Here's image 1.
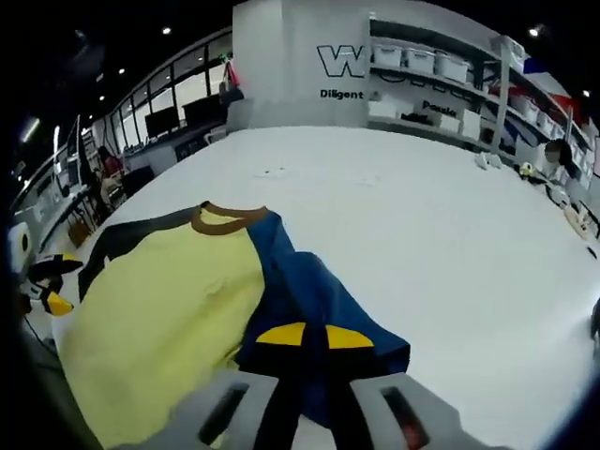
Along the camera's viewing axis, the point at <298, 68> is 185.0 centimetres out.
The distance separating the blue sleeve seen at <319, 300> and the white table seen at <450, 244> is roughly 21.2 centimetres.
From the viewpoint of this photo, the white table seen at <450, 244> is 22.5 centimetres away.
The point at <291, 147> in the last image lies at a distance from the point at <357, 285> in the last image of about 50.5 centimetres.
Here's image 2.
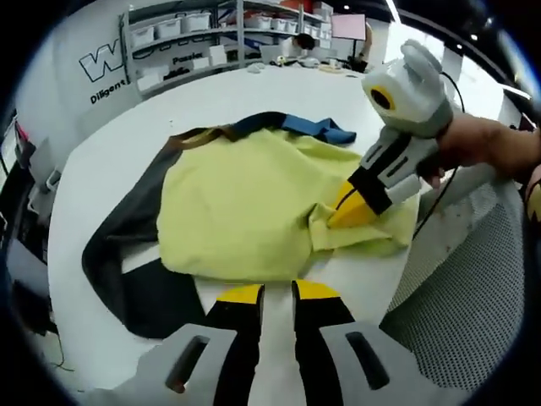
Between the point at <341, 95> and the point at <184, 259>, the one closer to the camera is the point at <184, 259>.
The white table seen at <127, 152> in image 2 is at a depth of 32.5 centimetres.
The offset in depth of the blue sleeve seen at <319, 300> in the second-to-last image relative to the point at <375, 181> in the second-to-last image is -23.8 centimetres.
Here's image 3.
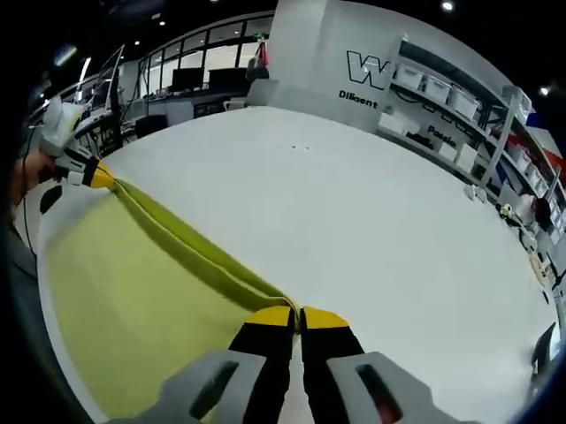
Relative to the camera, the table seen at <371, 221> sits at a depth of 25.4 centimetres.
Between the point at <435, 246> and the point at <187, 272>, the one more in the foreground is the point at <187, 272>.
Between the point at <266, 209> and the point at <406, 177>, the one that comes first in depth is the point at <266, 209>.
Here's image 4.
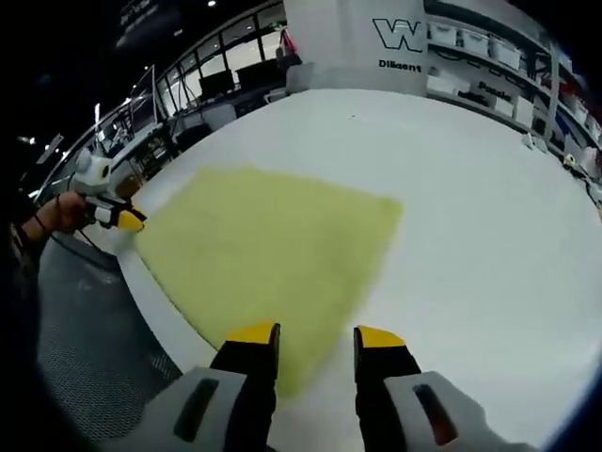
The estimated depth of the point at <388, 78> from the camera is 79.9 centimetres.
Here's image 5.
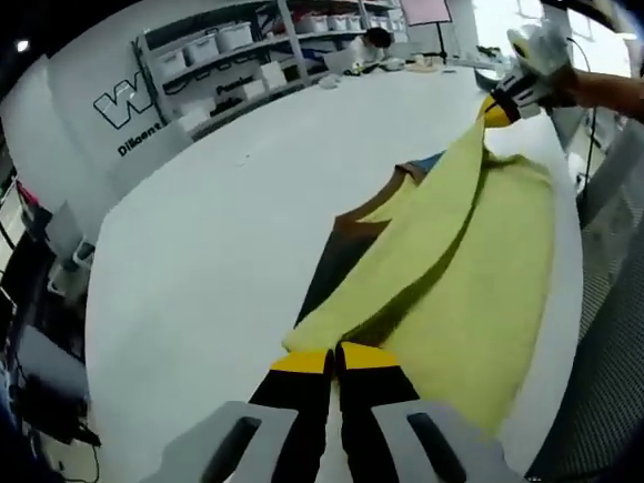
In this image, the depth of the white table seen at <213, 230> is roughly 30.6 centimetres.
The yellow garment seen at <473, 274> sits 14.9 centimetres from the camera.
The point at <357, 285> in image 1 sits 19.1 centimetres from the camera.
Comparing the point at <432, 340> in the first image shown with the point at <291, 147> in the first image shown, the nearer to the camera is the point at <432, 340> in the first image shown.
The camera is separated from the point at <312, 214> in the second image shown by 18.2 centimetres.
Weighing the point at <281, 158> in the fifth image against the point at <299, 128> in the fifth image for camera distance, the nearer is the point at <281, 158> in the fifth image.
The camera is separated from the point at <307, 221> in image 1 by 27.5 centimetres.
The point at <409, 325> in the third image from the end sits 13.8 centimetres from the camera.
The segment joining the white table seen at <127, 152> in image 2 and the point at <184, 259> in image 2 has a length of 36.7 centimetres.
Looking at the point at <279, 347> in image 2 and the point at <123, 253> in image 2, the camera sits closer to the point at <279, 347> in image 2.
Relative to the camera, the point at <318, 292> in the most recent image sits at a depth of 19.1 centimetres.
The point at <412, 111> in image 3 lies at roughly 177.3 centimetres from the camera.
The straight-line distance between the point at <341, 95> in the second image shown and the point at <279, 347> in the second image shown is 75.3 centimetres.
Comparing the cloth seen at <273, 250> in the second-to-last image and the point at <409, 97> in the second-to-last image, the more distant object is the point at <409, 97> in the second-to-last image.
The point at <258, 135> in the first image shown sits 78.4 centimetres from the camera.
